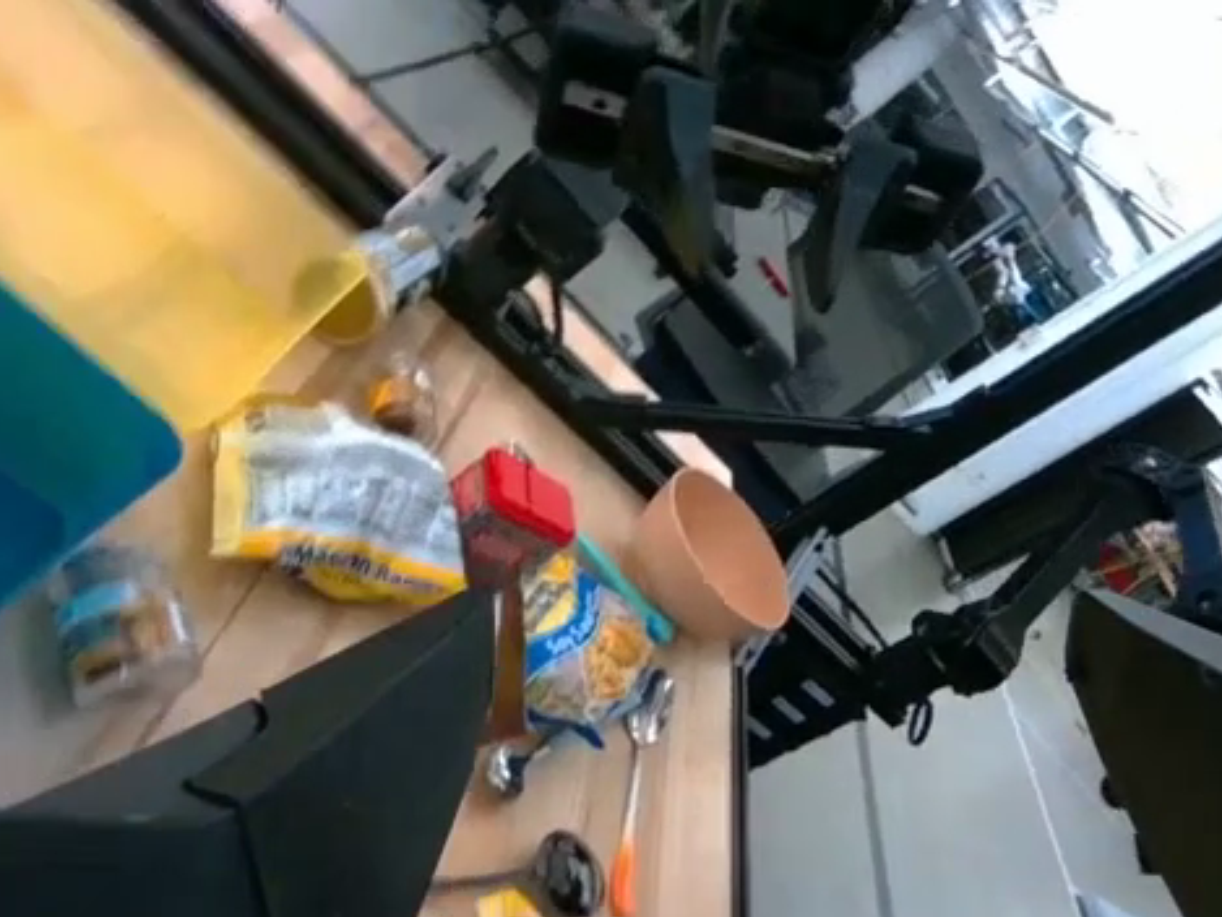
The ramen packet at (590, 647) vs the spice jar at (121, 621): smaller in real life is the spice jar.
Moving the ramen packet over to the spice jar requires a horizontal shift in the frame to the left.
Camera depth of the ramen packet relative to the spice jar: farther.
